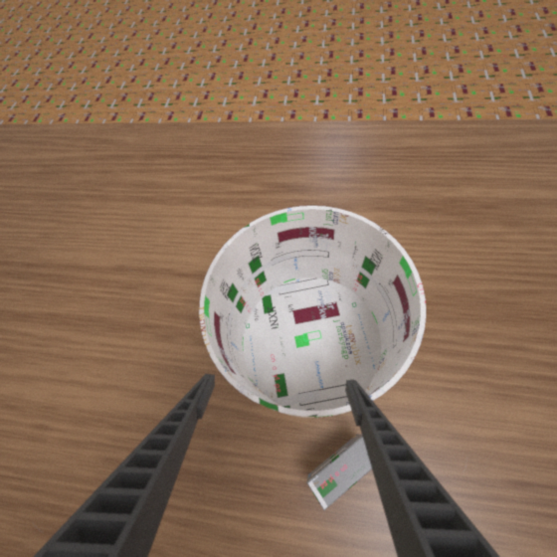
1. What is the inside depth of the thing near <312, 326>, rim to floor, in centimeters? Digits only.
11.2
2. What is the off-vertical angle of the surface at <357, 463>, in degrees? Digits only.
90
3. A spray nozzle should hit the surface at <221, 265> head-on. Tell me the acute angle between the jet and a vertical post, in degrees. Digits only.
89
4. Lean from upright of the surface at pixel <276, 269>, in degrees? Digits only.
2
